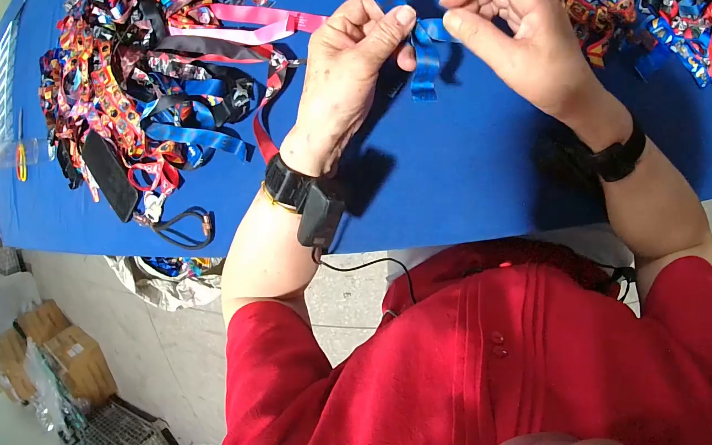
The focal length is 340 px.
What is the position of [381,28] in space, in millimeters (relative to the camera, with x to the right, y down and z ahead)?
(17, -148, 228)

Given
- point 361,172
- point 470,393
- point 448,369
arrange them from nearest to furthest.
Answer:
point 470,393 → point 448,369 → point 361,172

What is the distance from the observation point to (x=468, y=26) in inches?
7.47

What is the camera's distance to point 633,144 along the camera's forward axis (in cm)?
19.5

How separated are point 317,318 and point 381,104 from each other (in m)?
1.136

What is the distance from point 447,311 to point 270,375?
0.162 meters

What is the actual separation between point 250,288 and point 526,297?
26.9cm

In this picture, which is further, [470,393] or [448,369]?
[448,369]

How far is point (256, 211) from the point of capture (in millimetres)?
318

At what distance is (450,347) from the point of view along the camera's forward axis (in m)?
0.243

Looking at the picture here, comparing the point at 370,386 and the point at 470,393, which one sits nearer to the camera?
the point at 470,393

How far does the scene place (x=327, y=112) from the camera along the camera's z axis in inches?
9.79

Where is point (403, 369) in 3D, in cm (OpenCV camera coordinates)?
(3.3, 11.3, 23.9)

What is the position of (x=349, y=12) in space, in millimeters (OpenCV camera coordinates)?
(-9, -168, 235)

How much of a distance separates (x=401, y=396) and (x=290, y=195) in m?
0.191

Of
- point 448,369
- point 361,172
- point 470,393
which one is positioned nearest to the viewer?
point 470,393

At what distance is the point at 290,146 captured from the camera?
276 millimetres

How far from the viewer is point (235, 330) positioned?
0.334 metres

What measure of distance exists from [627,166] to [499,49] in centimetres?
14.9

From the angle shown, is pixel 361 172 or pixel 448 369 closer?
pixel 448 369

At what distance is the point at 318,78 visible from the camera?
0.793 ft

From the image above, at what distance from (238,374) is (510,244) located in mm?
364

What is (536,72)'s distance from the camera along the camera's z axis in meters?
0.175
